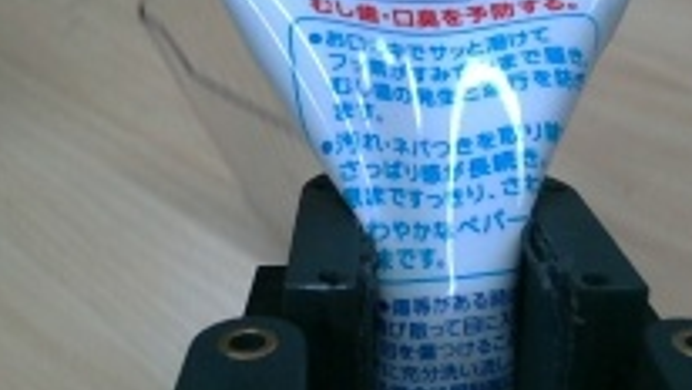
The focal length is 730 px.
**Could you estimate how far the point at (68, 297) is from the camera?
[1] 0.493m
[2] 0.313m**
2

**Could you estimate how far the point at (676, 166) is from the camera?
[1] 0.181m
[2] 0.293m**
2

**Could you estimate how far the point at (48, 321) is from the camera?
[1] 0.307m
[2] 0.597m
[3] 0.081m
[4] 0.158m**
1

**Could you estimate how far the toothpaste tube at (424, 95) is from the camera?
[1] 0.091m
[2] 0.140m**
1

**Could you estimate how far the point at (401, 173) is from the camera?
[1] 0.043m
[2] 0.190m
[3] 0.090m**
3

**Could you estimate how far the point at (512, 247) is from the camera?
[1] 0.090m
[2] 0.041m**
1

